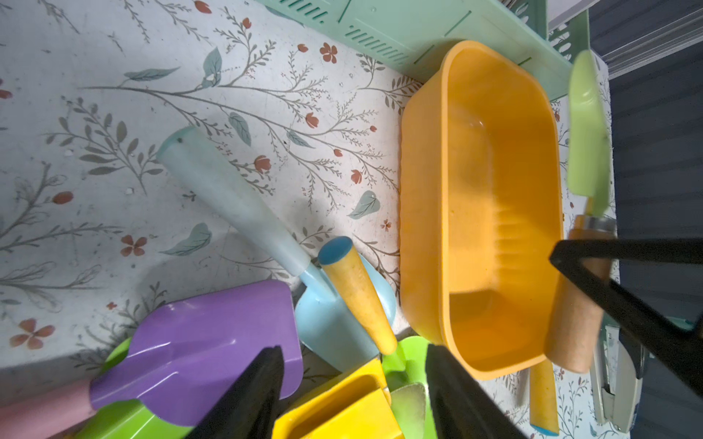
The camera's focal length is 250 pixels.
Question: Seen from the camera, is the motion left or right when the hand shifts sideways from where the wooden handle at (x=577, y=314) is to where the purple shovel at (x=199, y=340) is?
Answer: left

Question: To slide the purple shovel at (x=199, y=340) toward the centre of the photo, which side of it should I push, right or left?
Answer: left

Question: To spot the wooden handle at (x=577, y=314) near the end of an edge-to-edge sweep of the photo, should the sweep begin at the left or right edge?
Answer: left

